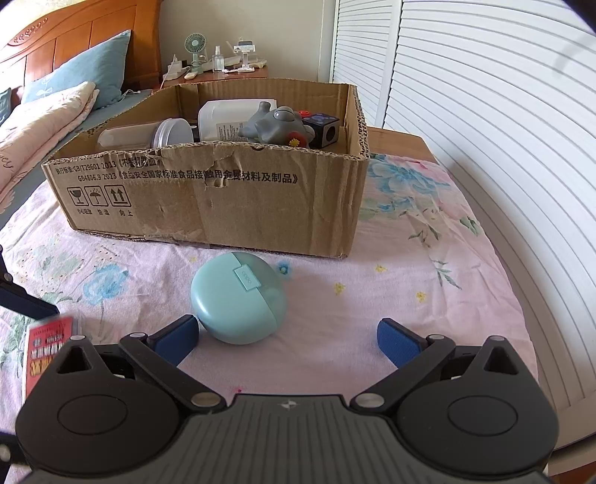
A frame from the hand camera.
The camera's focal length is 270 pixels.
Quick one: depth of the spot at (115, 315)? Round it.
Seen from the camera, the spot at (115, 315) lies at a depth of 0.15 metres.
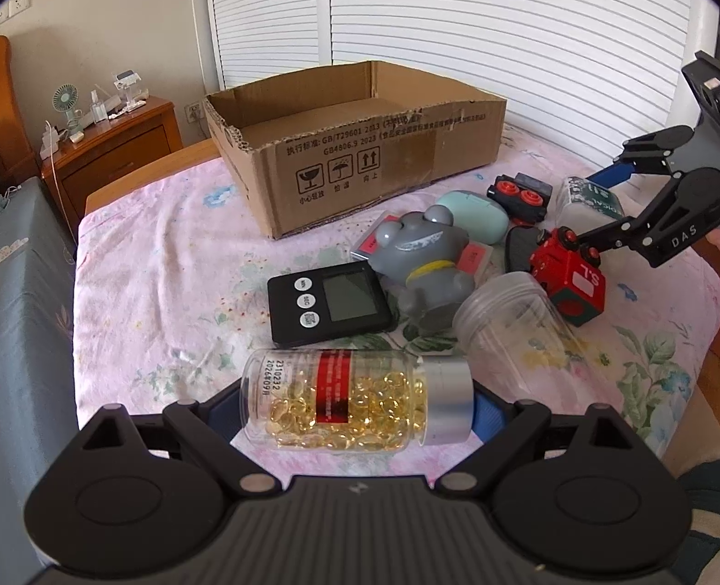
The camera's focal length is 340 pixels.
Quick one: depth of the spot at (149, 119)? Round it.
Seen from the camera, the spot at (149, 119) lies at a depth of 0.81 metres.
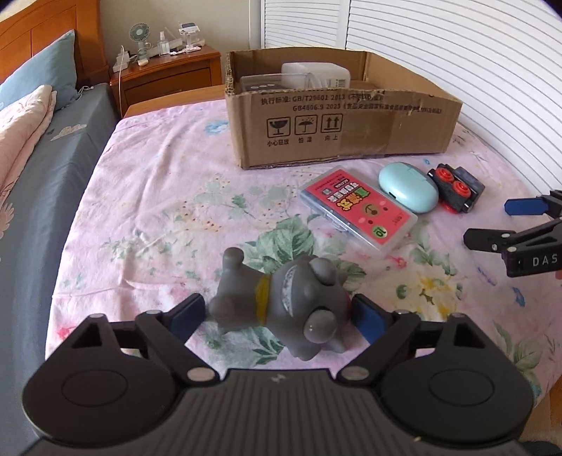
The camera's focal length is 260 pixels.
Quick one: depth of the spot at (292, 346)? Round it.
Seen from the camera, the spot at (292, 346) lies at a depth of 0.12 metres.
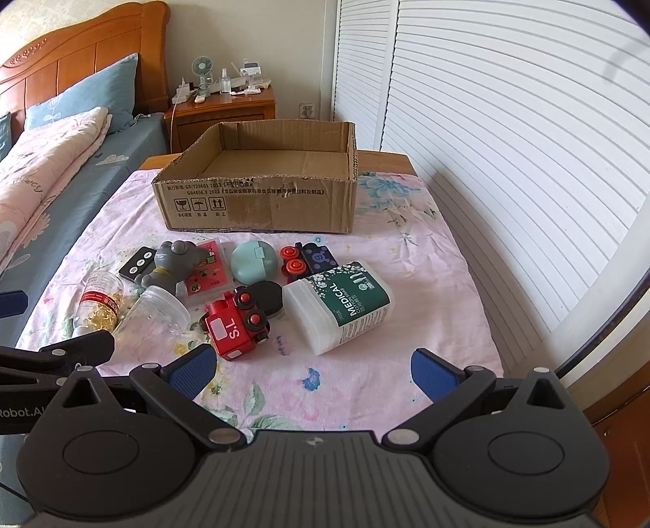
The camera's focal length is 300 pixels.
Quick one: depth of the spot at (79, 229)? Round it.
Seen from the camera, the spot at (79, 229) lies at a depth of 0.54 metres.
